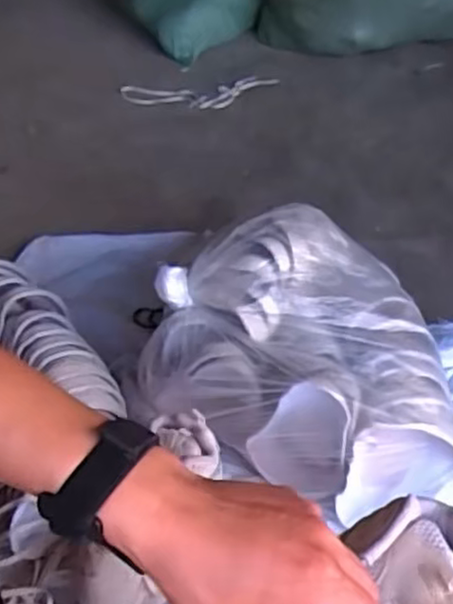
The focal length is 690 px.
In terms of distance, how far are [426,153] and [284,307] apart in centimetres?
72.1

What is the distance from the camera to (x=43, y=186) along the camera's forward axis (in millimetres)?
1535

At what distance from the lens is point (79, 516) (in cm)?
35.4

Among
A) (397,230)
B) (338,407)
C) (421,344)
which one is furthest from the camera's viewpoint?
(397,230)

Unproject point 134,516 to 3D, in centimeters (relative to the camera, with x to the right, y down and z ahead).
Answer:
(-4.4, 10.4, 34.8)

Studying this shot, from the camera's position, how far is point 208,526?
351mm

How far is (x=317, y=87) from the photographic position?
1.67 meters

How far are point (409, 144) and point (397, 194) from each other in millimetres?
150

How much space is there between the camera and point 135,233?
1.35 meters

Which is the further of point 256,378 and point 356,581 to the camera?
point 256,378

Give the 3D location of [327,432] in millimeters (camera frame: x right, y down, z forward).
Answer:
(131, 168, 885)

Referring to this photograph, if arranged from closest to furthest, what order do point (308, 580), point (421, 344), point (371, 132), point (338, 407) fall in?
1. point (308, 580)
2. point (338, 407)
3. point (421, 344)
4. point (371, 132)

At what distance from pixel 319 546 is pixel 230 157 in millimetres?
1244

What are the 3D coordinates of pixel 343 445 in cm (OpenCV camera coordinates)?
(15.2, 18.5, 88.6)

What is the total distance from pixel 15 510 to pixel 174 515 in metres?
0.63

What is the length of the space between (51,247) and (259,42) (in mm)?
855

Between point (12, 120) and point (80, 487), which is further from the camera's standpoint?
point (12, 120)

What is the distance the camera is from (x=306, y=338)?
93.5cm

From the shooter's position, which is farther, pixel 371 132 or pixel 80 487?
pixel 371 132

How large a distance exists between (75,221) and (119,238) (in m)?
0.21

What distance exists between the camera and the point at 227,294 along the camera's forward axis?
3.142 feet

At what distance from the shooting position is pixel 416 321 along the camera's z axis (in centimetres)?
100.8

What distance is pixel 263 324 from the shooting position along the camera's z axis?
0.94m
